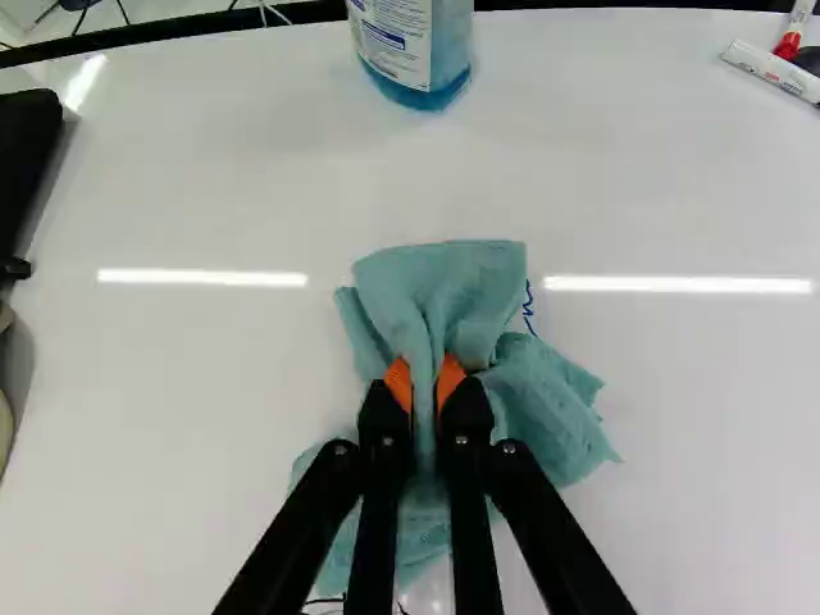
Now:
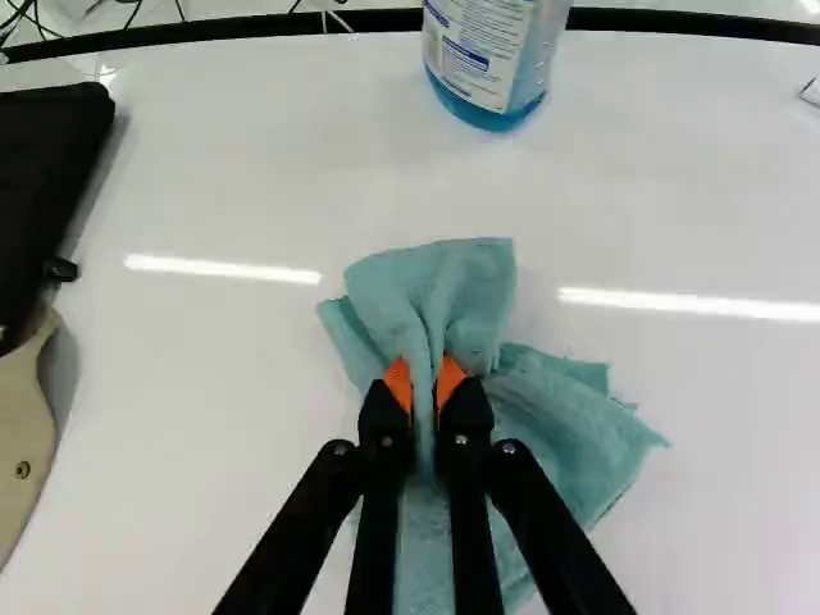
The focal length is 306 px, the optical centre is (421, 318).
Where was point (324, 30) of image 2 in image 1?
[265, 23]
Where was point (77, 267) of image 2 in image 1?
[31, 264]
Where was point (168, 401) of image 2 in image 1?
[118, 383]
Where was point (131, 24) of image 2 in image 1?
[78, 31]
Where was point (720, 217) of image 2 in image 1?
[639, 177]
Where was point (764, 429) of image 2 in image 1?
[681, 371]
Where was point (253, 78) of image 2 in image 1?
[194, 74]
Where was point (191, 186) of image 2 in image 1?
[136, 180]
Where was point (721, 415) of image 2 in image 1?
[639, 360]
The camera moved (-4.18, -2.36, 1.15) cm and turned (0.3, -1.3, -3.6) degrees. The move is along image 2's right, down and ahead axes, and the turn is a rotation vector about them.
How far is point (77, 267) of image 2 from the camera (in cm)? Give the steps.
Match in image 1: (31, 264)
Lens distortion: too large to triangulate
Estimated depth ~ 24.8 cm
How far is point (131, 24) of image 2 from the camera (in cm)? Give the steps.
Match in image 1: (78, 31)
Lens distortion: too large to triangulate
Estimated depth ~ 33.2 cm
